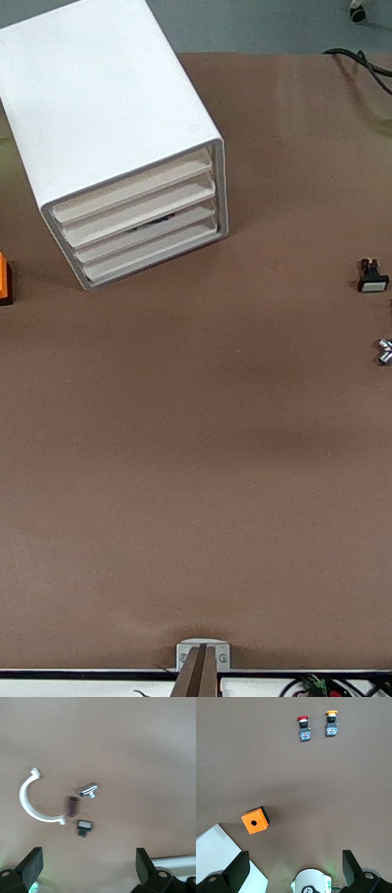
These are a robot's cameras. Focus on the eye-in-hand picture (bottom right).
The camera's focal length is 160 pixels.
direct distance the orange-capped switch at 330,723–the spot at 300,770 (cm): 19
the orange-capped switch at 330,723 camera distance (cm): 52
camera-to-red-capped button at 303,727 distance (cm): 54
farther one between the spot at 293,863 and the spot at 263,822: spot at 293,863
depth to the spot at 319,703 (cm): 53
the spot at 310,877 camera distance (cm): 67
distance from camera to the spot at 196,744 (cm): 61
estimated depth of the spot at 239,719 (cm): 57
